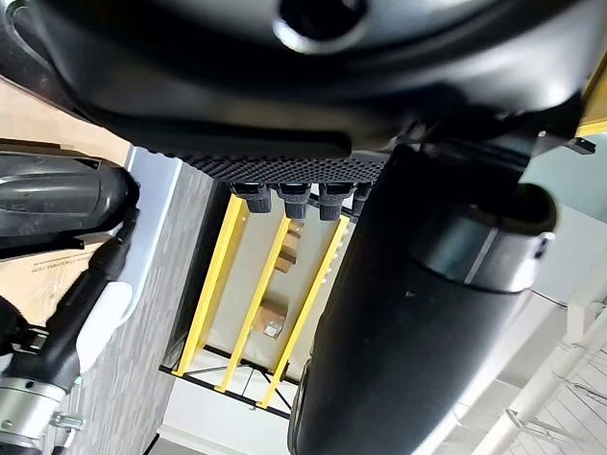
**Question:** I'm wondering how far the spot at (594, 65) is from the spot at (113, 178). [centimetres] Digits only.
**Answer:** 59.3

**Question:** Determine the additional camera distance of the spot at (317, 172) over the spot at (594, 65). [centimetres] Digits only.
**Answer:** 5.8

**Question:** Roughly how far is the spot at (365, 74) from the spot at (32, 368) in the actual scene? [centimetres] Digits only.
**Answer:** 34.7

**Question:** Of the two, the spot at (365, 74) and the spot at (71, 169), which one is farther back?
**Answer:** spot at (71, 169)

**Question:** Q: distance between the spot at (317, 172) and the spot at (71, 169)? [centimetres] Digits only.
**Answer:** 47.5

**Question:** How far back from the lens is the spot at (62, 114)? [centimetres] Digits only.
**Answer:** 39.7

